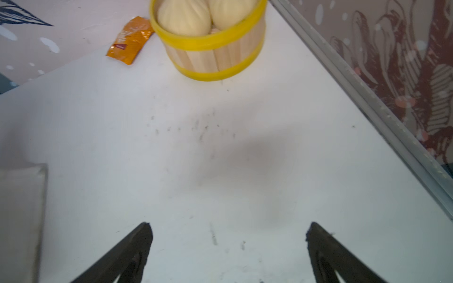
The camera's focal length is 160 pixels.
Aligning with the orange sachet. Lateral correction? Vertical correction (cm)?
Shift 17.7 centimetres to the left and 11.0 centimetres up.
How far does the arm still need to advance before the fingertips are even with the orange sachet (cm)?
About 26.6 centimetres, forward only.
